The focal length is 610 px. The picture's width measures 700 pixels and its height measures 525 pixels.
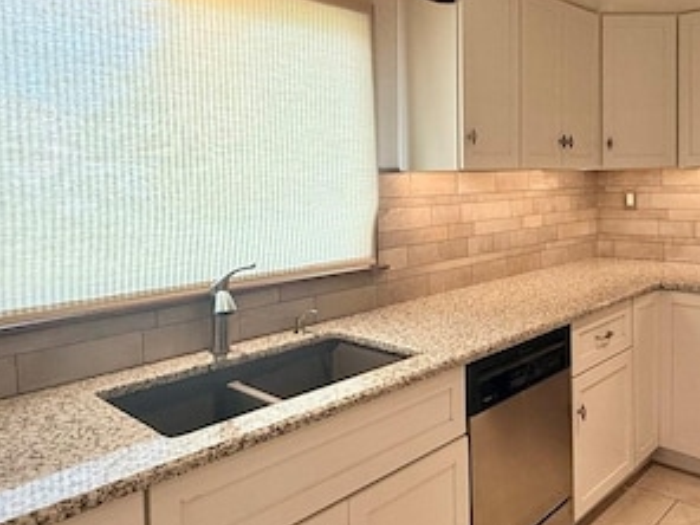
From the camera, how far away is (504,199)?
2941 millimetres

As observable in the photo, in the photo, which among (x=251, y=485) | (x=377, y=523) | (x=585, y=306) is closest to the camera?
(x=251, y=485)

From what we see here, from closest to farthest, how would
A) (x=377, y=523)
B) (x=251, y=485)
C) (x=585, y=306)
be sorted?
(x=251, y=485)
(x=377, y=523)
(x=585, y=306)

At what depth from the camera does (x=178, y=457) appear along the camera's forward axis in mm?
1261

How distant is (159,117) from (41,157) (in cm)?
32

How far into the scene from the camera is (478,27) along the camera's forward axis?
229 cm

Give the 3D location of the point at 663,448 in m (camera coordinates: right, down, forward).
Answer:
(1.54, 0.90, 2.89)

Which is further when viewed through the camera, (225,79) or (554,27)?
(554,27)

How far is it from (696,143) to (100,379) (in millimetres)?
2766

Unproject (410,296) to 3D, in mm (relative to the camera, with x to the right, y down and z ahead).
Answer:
(271, 131, 2560)

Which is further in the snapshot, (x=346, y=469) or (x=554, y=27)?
(x=554, y=27)

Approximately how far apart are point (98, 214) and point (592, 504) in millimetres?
2108

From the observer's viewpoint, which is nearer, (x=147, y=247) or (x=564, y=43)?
(x=147, y=247)

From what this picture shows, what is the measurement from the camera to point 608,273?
2.99 metres

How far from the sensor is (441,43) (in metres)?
2.28

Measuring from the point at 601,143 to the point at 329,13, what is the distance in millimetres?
1657

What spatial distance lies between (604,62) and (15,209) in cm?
268

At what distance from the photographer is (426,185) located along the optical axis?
258cm

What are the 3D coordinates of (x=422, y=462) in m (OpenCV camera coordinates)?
(0.22, 0.54, 1.75)

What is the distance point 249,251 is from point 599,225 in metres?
2.39

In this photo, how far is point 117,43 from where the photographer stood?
169cm

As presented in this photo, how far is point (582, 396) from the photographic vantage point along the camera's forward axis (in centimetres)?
234

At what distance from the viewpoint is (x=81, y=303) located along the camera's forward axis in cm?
173
